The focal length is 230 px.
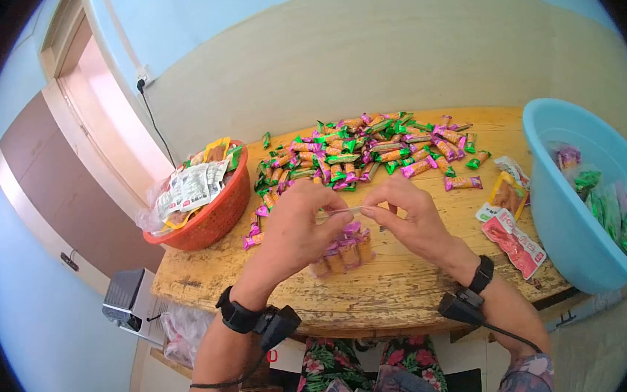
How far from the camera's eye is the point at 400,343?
47.2cm

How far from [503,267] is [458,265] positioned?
0.132m

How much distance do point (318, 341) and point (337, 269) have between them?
35.0cm

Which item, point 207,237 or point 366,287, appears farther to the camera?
point 207,237

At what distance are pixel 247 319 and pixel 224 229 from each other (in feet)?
1.082

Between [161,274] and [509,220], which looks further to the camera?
[161,274]

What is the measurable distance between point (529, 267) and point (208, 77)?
40.99 inches

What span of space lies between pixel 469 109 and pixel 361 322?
75.6 centimetres

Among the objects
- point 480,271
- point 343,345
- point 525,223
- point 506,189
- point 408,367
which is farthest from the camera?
point 343,345

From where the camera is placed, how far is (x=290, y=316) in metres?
0.244

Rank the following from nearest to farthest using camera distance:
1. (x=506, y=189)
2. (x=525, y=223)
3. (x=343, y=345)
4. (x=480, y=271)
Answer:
1. (x=480, y=271)
2. (x=525, y=223)
3. (x=506, y=189)
4. (x=343, y=345)

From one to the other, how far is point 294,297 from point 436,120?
0.655 metres

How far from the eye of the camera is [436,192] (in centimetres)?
42.9

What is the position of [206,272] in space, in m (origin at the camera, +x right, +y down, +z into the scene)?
(-0.257, 0.179, 0.480)

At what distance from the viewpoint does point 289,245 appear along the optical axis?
229 millimetres

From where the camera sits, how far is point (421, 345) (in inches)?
16.82

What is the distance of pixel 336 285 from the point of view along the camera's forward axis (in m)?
0.358

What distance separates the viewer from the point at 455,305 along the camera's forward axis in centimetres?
21.7

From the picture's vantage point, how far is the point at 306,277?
0.386 metres

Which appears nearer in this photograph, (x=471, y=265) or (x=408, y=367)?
(x=471, y=265)

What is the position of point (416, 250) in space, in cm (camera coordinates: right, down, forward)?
(12.9, 6.7, 25.8)

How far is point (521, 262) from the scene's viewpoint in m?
0.245

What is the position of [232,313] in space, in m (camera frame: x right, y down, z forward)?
(-0.093, 0.130, 0.219)
